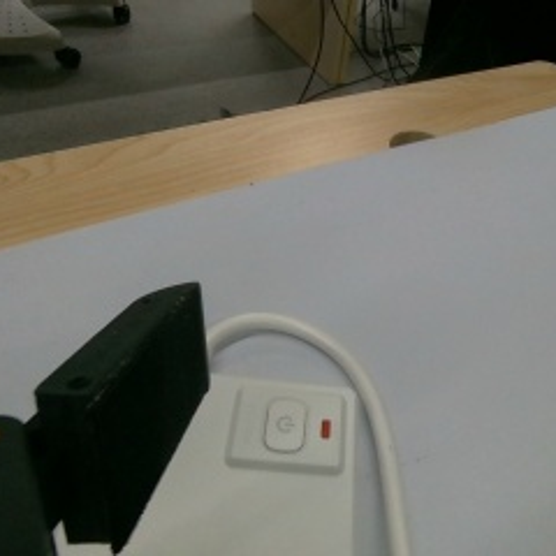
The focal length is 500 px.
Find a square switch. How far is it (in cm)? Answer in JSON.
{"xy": [286, 429], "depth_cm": 16.8}
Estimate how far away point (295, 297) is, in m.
0.241
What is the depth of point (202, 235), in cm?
25.8
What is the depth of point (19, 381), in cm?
19.4
